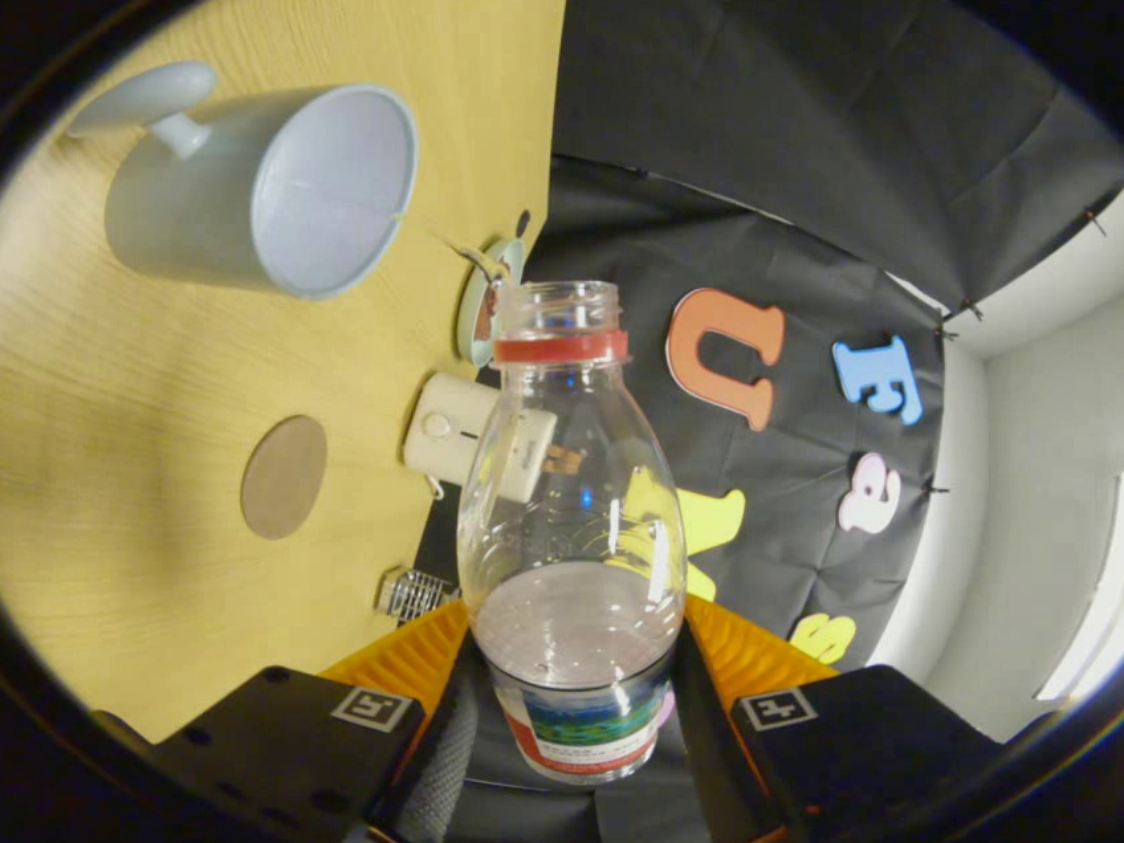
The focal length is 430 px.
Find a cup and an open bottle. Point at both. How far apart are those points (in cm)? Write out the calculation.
Cup: pixel (265, 194), depth ≈ 8.0 cm
Open bottle: pixel (573, 525), depth ≈ 9.5 cm
Difference in the image plane ≈ 13.0 cm
Depth difference = 9.5 - 8.0 = 1.5 cm
Total distance = sqrt(difference in the image plane^2 + depth difference^2) = sqrt(13.0^2 + 1.5^2) = 13.1 cm
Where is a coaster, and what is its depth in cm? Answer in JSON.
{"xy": [284, 475], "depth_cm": 29.5}
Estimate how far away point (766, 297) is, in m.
0.973
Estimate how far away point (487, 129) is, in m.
0.396
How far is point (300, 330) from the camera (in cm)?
26.7
